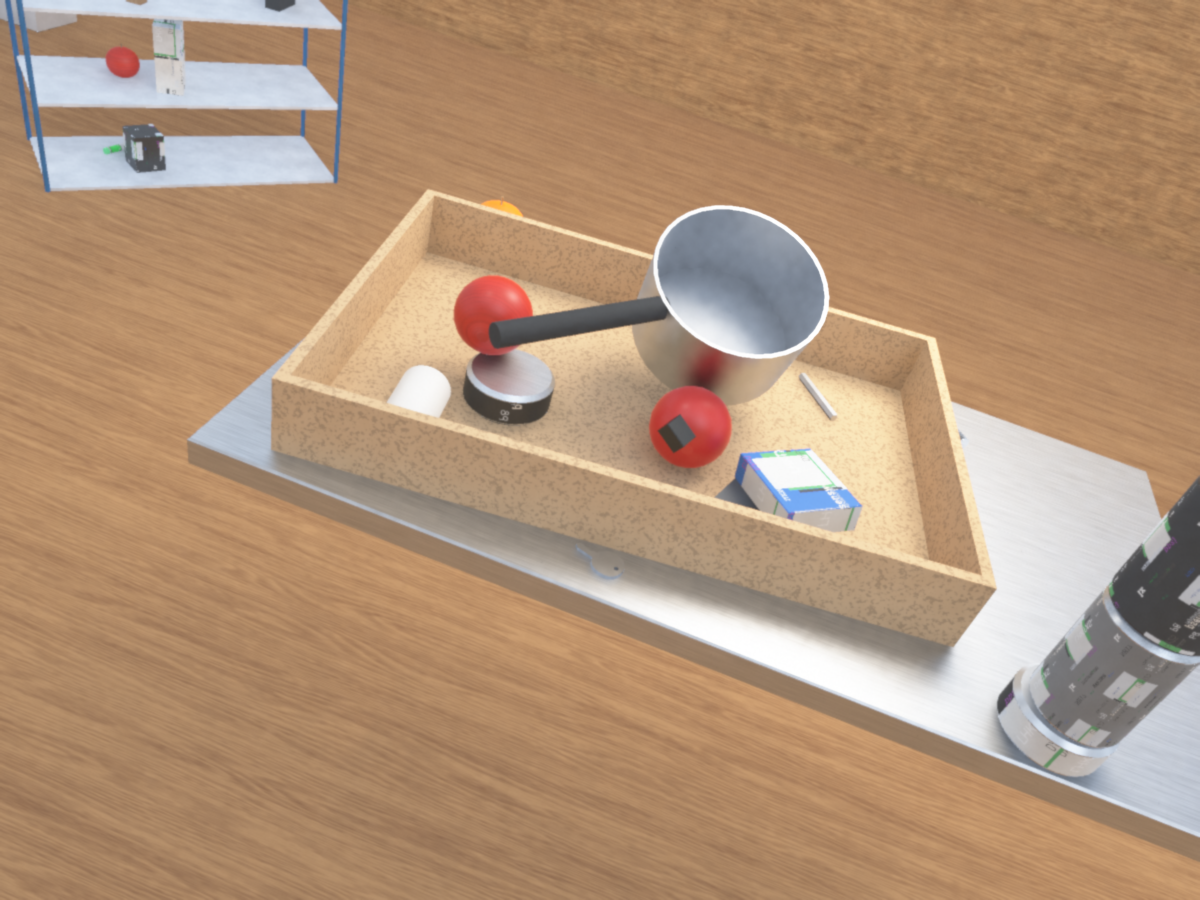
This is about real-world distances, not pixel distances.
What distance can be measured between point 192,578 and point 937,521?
1149 mm

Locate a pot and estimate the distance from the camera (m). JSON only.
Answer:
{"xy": [716, 295], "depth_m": 0.958}

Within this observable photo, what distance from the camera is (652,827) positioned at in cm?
132.8

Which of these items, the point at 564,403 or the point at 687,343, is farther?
the point at 564,403

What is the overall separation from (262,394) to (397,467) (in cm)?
16.1

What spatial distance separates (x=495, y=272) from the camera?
1.081 metres

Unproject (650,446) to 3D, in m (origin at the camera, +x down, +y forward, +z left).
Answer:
(-0.003, 0.895, -0.049)

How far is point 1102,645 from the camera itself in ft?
2.114

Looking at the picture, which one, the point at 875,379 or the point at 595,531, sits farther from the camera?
the point at 875,379

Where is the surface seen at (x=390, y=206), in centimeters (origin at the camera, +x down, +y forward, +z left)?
(-67.9, 257.8, 58.4)

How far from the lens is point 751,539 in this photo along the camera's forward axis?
0.748 meters

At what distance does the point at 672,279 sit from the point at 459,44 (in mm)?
3253

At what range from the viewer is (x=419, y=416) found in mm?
735

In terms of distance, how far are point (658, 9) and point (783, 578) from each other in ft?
11.013

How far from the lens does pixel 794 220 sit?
3.174 meters

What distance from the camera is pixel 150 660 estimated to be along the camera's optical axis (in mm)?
1347

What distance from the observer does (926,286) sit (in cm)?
300.7

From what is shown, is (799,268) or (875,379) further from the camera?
(875,379)

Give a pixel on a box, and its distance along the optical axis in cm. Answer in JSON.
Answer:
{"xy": [798, 489], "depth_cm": 79.5}
